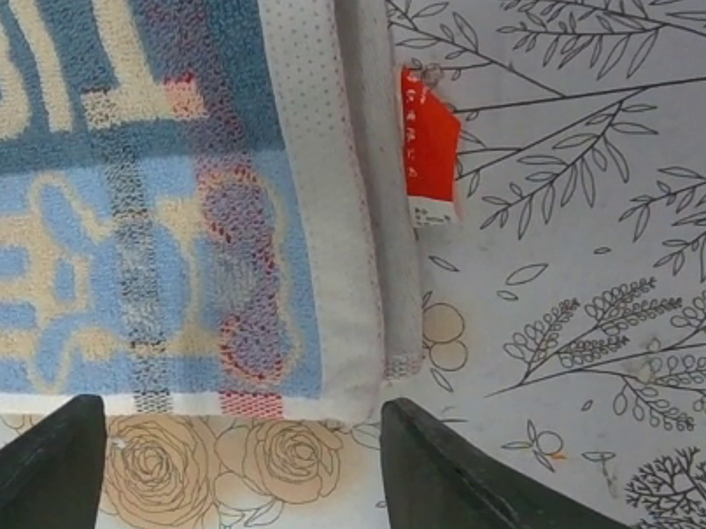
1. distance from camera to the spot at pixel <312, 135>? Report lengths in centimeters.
That's 16.0 cm.
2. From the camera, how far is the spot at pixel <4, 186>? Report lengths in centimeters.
I'd estimate 19.6 cm.
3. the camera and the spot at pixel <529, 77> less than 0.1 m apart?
no
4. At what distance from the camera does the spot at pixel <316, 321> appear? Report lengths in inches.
Roughly 6.9 in from the viewpoint.
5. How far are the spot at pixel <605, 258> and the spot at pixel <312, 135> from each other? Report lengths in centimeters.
About 6.9 cm apart.
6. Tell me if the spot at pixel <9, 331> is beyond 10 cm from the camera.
yes
